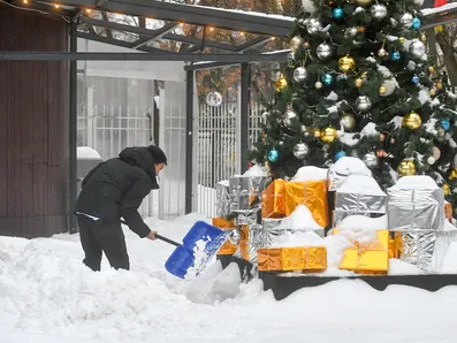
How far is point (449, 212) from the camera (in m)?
8.562
